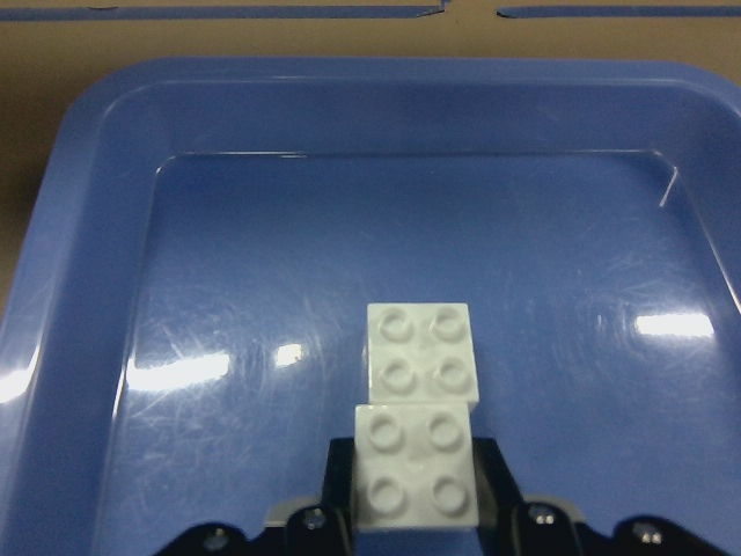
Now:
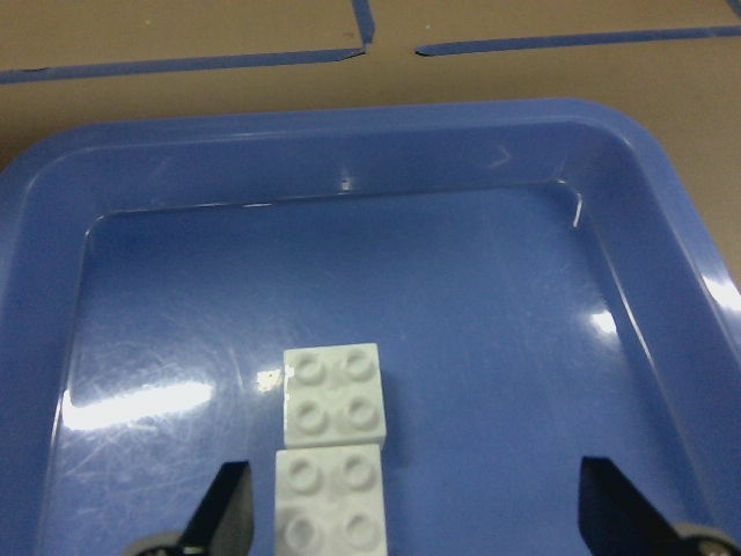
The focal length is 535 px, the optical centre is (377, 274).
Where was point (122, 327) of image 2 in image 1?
[193, 270]
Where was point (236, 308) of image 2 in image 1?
[312, 260]
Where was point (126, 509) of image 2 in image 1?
[196, 457]
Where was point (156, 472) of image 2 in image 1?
[228, 421]
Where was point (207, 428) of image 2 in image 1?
[282, 379]
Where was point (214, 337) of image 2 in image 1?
[289, 287]
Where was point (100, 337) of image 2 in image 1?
[169, 279]
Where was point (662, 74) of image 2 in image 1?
out of view
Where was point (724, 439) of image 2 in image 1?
out of view
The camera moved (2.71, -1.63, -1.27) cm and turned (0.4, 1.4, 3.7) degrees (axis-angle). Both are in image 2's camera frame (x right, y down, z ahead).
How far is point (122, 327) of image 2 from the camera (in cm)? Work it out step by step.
In image 1: (193, 270)
Lens distortion: small
With the camera's turn undone = (193, 270) rotated by (-0.4, -1.4, -3.7) degrees = (179, 286)
Disparity in x = 179 − 122 = 57 px
Pixels from centre = 179 − 377 = -198 px
Depth = (focal length × move right − pixels from centre × move ahead) / disparity = (535 × 2.71 − (-198) × (-1.27)) / 57 = (1449.85 − 251.46) / 57 = 1198.39 / 57 = 21.0 cm
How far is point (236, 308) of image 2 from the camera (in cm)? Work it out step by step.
In image 1: (312, 260)
Lens distortion: small
With the camera's turn undone = (312, 260) rotated by (-0.4, -1.4, -3.7) degrees = (298, 268)
Disparity in x = 298 − 236 = 62 px
Pixels from centre = 298 − 377 = -79 px
Depth = (focal length × move right − pixels from centre × move ahead) / disparity = (535 × 2.71 − (-79) × (-1.27)) / 62 = (1449.85 − 100.33) / 62 = 1349.52 / 62 = 21.8 cm
